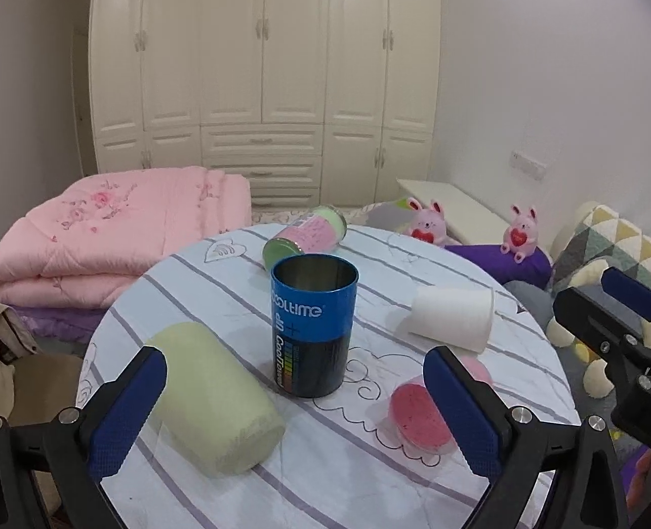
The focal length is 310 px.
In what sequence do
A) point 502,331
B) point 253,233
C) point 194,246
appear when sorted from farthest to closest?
point 253,233 > point 194,246 > point 502,331

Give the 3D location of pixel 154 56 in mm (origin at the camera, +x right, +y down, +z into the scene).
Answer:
(-1034, -1318, 1416)

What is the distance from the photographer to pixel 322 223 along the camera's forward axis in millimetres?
415

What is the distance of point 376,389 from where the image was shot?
0.872 ft

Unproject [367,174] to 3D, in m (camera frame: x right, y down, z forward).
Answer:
(0.298, -0.624, 2.103)

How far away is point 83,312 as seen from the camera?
0.749m

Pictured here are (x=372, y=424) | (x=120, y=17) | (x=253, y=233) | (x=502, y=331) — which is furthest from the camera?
(x=120, y=17)

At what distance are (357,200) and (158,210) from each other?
1.489 meters

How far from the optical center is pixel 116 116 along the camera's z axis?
1.550m

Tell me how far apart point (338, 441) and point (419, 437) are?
6.4 centimetres

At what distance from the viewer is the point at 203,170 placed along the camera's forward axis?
1.433 meters

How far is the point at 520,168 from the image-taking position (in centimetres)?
123.5

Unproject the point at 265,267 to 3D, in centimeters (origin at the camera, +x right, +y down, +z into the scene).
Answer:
(-7.8, 0.3, 39.8)

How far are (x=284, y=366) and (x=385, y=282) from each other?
0.713ft

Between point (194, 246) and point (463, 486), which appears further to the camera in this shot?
point (194, 246)

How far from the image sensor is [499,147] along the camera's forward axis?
4.459ft

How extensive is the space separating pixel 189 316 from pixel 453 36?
2.194m

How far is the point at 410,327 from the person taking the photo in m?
0.320

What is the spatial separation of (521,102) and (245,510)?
5.521 feet

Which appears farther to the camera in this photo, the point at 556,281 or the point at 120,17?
the point at 120,17

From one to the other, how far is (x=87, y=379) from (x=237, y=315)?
0.181m

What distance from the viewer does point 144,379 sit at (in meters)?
0.084
